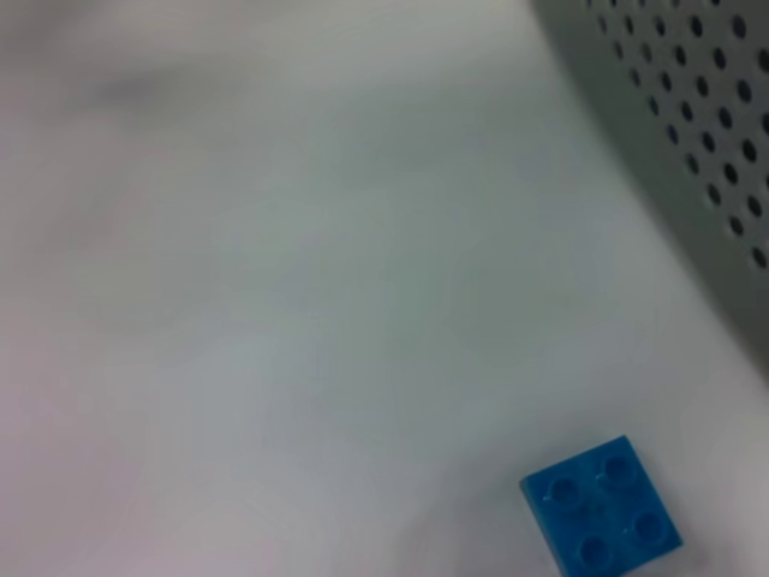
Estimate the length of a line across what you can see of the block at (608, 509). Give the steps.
Real size: about 3.2 cm
Edge pixels: (546, 539), (653, 488)
Size in pixels = sqrt((653 - 546)^2 + (539 - 488)^2) = 119 px
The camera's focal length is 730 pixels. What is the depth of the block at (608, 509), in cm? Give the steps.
Distance from the camera = focal length * real size / size in pixels = 730 * 3.2 / 119 = 19.6 cm
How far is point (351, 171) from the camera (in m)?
0.247
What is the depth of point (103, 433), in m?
0.215
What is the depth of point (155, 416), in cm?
21.6
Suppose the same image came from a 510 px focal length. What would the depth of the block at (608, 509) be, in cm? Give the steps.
Distance from the camera = focal length * real size / size in pixels = 510 * 3.2 / 119 = 13.7 cm
